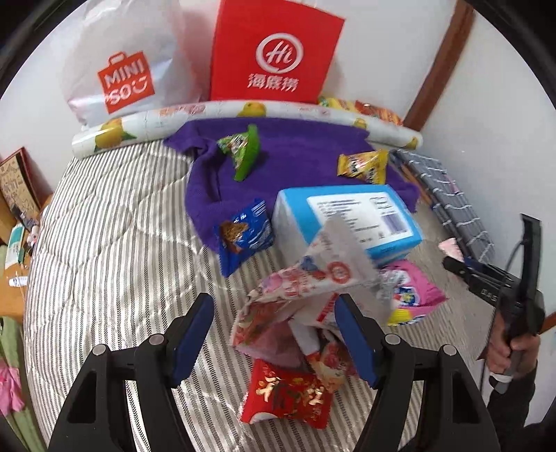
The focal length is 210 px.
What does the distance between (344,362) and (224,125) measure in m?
0.351

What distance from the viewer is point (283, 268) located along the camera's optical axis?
8.38 inches

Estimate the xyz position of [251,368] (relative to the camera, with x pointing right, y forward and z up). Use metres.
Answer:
(-0.018, 0.152, -0.104)

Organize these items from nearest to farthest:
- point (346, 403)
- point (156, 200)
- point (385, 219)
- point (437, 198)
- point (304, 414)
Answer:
point (304, 414), point (346, 403), point (385, 219), point (156, 200), point (437, 198)

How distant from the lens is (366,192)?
0.713 feet

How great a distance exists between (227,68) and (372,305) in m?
0.403

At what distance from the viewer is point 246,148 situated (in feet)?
0.796

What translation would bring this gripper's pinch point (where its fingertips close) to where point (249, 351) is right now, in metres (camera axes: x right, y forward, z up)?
(-0.019, 0.020, -0.052)

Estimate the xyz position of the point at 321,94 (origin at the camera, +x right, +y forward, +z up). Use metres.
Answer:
(0.132, 0.471, 0.401)

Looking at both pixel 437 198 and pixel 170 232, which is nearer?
pixel 170 232

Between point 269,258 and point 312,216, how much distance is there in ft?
0.214

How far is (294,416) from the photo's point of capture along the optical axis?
0.119 metres

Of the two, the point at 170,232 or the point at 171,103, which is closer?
the point at 170,232

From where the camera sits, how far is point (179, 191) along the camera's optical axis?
0.798ft

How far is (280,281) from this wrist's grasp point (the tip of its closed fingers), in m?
0.011

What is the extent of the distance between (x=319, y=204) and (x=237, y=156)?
0.129 meters

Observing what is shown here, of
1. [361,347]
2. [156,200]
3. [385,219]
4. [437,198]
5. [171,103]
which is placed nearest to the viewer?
[361,347]

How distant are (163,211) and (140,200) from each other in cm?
4.2

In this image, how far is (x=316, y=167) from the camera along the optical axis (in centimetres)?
32.0

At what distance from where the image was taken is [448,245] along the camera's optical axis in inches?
8.98

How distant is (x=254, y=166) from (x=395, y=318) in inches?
9.94

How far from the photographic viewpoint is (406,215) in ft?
0.699

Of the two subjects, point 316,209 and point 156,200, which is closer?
point 316,209

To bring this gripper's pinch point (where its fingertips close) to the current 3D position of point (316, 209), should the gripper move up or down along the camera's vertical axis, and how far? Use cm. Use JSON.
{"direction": "up", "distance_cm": 6.3}

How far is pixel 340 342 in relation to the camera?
0.419 feet

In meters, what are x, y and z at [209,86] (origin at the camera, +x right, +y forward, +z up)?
(-0.127, 0.323, 0.304)

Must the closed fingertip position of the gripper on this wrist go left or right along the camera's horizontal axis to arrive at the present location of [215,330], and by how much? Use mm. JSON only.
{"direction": "left", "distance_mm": 49}
